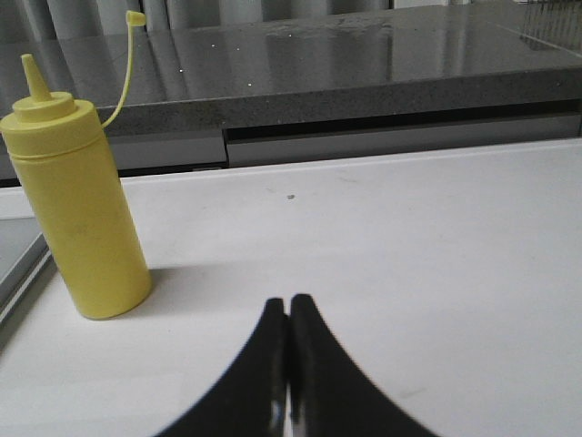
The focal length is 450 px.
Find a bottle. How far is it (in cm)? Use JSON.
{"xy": [55, 140], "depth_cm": 29.0}
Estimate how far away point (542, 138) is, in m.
0.592
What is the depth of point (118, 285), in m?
0.355
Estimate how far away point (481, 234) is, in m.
0.422
